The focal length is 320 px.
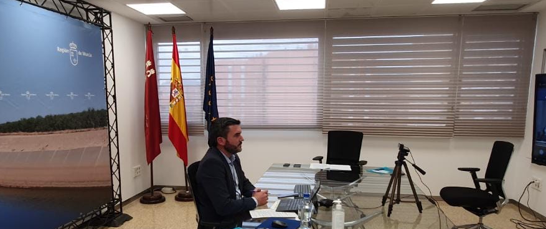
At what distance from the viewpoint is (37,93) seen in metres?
2.86

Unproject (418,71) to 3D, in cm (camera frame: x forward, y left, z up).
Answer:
(470, -202, 60)

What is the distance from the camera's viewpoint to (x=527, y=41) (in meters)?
4.51

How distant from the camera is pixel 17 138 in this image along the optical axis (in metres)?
2.68

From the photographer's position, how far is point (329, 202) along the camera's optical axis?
8.17ft

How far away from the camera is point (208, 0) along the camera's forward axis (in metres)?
3.71

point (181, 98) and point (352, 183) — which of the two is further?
point (181, 98)

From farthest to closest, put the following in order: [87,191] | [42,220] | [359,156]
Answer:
[359,156] > [87,191] > [42,220]

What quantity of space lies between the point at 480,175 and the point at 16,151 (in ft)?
18.6

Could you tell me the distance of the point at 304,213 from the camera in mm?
2098

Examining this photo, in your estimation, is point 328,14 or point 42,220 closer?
point 42,220

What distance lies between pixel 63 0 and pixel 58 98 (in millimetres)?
1006

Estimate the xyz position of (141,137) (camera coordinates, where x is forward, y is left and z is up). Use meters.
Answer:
(4.85, 2.06, -0.36)

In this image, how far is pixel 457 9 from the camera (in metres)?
4.26

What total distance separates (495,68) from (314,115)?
2495 mm

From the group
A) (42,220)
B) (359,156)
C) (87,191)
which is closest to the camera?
(42,220)

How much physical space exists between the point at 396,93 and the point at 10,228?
4707 mm

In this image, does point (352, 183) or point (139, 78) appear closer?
point (352, 183)

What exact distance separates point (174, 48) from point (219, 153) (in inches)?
107

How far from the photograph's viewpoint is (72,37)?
129 inches

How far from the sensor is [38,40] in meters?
2.88

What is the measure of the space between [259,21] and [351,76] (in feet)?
5.18

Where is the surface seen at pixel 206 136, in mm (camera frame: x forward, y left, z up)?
(5012, 1074, -343)
